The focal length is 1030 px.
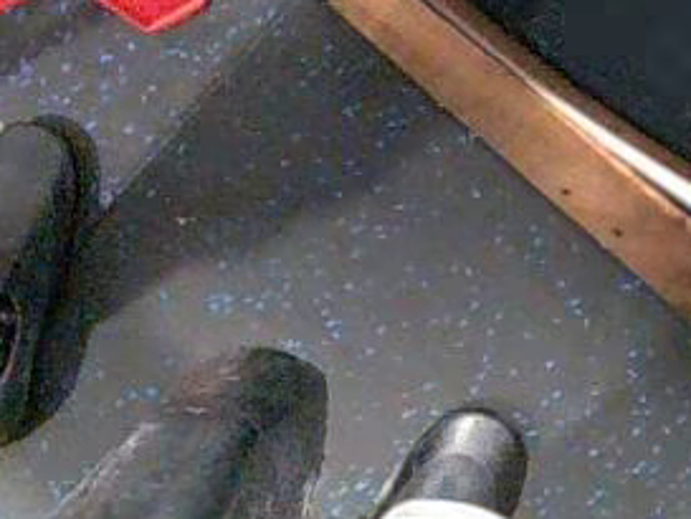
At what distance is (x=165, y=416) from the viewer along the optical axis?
8.0 cm

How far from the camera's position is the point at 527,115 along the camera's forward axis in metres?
0.649

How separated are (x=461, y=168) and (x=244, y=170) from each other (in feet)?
0.434

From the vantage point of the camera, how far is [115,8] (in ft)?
1.979

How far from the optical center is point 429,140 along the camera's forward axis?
2.024 ft

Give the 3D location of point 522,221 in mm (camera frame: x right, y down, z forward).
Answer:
(107, -23, 608)

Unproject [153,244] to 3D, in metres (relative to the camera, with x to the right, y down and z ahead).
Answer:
(-0.115, -0.010, 0.642)

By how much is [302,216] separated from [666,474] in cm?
26.7

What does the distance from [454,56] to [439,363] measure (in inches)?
7.79

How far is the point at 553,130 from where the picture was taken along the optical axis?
648 millimetres

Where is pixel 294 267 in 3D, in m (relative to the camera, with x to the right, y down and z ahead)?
(-0.029, 0.004, 0.629)

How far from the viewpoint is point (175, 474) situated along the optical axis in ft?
0.239

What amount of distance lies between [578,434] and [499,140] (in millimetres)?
190

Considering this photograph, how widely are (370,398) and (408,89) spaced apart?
0.617 feet

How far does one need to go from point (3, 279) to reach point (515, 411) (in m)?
0.302

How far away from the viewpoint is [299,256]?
0.628 m

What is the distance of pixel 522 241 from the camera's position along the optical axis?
0.607m

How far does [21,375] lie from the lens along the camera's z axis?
2.028 ft
